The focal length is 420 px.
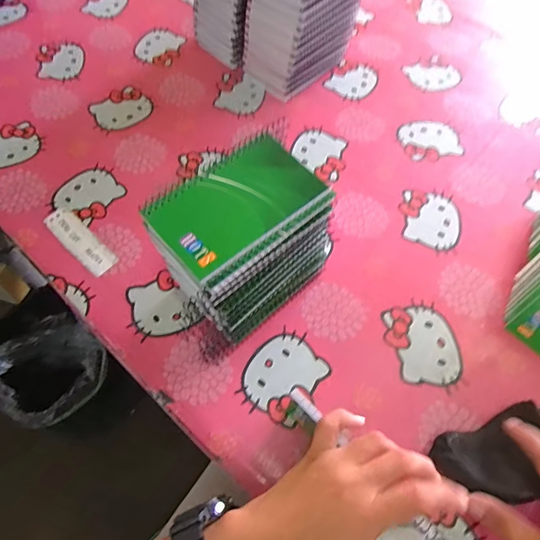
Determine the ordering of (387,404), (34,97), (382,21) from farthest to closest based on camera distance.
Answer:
1. (382,21)
2. (34,97)
3. (387,404)

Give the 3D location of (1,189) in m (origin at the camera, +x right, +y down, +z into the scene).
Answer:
(-0.327, -0.098, 0.507)

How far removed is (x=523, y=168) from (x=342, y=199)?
0.243m

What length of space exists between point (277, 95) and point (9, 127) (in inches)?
14.24

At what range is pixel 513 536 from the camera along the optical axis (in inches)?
12.01

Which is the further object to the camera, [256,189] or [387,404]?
[387,404]

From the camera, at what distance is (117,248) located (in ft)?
1.549

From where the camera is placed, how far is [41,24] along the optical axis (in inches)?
26.10

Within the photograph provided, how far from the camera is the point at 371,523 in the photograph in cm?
25.8

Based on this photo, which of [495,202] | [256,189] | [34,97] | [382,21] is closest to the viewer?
[256,189]

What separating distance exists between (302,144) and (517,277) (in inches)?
11.83

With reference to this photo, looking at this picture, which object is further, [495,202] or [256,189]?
[495,202]

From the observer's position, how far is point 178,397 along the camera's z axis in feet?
1.296

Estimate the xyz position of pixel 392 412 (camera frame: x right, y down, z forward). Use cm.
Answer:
(11.6, 13.5, 39.4)

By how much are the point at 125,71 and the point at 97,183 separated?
0.686ft

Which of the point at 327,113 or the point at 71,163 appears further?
the point at 327,113

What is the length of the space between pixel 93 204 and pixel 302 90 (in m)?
0.329

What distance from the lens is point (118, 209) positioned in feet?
1.628

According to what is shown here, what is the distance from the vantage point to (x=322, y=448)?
0.297 m

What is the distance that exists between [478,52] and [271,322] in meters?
0.563

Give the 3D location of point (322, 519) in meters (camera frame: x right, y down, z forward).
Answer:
(0.033, 0.157, 0.263)

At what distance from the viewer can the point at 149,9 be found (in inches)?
27.07

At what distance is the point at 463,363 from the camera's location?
0.415 m
